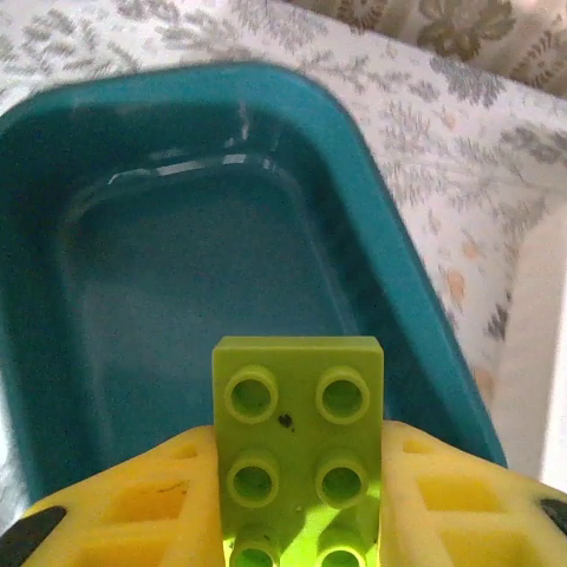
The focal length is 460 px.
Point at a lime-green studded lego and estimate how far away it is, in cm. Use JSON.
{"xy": [298, 414], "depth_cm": 8.1}
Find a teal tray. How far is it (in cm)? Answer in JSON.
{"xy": [31, 155], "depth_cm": 19.5}
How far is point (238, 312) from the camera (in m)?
0.239
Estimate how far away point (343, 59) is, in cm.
31.3
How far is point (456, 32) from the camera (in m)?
0.331
